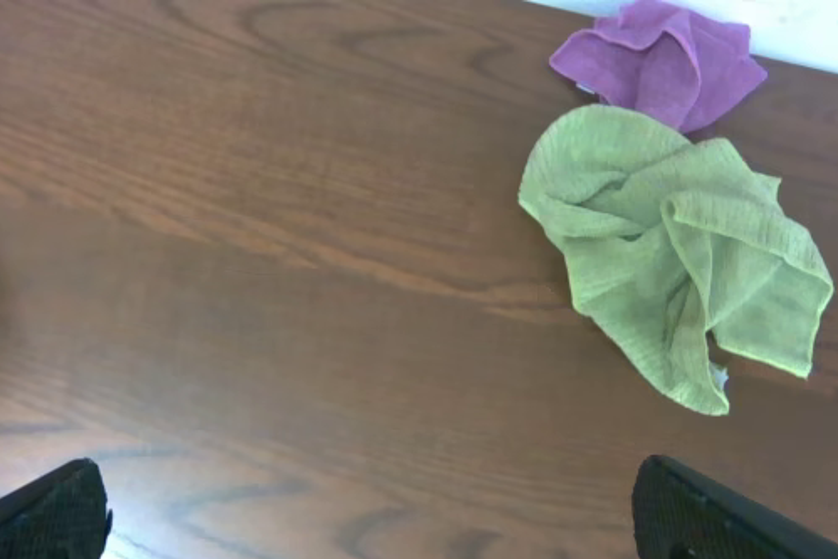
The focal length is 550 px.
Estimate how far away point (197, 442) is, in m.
0.451
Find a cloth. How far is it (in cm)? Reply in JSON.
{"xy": [662, 59], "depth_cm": 51.7}
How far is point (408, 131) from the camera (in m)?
0.534
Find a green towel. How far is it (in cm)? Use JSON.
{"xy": [692, 261], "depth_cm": 43.1}
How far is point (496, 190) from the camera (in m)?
0.520
